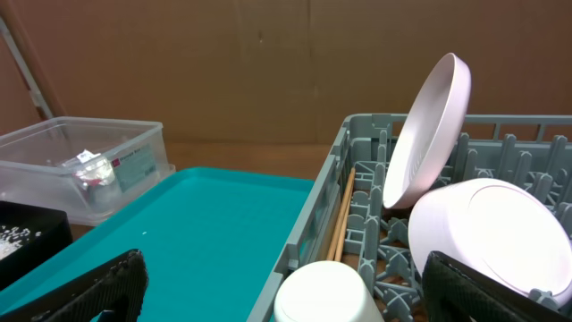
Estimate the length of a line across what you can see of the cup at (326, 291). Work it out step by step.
Physical size ≈ 5.3 cm
Opposite edges: (278, 291), (368, 291)
Apparent size = 368 − 278 = 90 px
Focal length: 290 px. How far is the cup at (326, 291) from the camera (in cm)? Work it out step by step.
Distance from the camera = focal length × physical size ÷ apparent size = 290 × 5.3 ÷ 90 = 17.1 cm
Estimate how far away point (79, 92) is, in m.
0.784
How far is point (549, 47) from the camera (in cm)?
45.4
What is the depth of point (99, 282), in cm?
7.2
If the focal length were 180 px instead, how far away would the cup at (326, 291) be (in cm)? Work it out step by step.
Distance from the camera = focal length × physical size ÷ apparent size = 180 × 5.3 ÷ 90 = 10.6 cm
